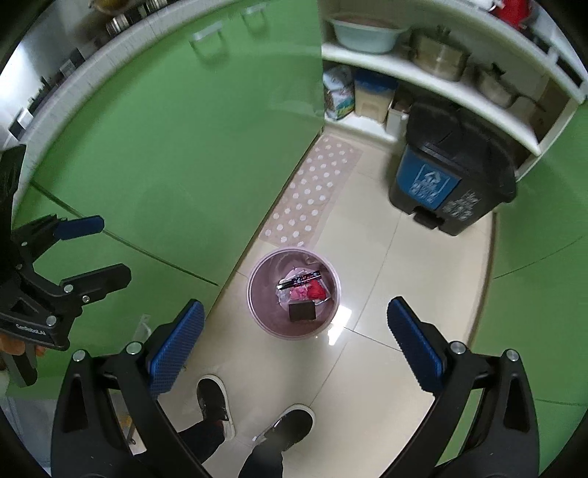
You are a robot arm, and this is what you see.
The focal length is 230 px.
Q: Next: depth of the spot at (266, 131) minus depth of the spot at (221, 89). Answer in inches. Number only.
A: 9
Q: Does the spot at (248, 109) lie beyond 40 inches of the camera? Write 1 for yes and 0 for no.
A: 0
Q: Is the spot at (348, 122) located more distant from the camera compared to the spot at (267, 131)? Write 1 for yes and 0 for no.
A: 1
